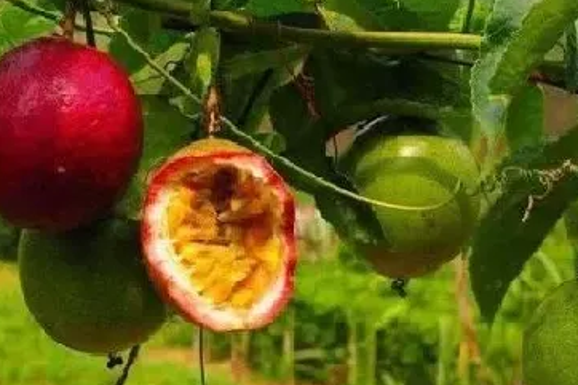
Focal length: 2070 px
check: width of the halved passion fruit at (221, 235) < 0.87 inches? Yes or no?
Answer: No.
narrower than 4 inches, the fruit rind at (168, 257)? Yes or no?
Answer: Yes.
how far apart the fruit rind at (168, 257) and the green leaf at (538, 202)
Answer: About 10.3 inches.
